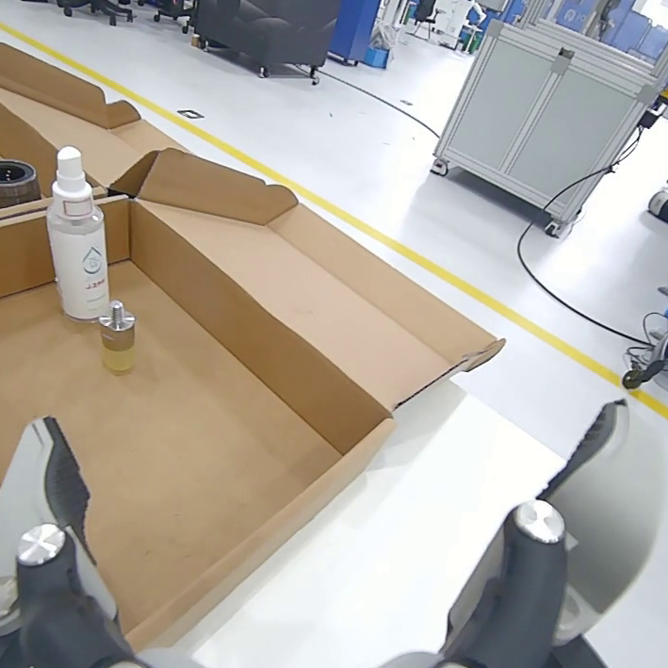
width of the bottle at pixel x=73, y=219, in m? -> 0.040 m
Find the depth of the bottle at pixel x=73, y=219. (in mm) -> 328 mm
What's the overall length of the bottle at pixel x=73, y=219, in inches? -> 5.6 in
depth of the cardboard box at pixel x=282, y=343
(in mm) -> 372 mm
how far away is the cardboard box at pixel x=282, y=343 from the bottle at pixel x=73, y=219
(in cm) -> 18.1 cm
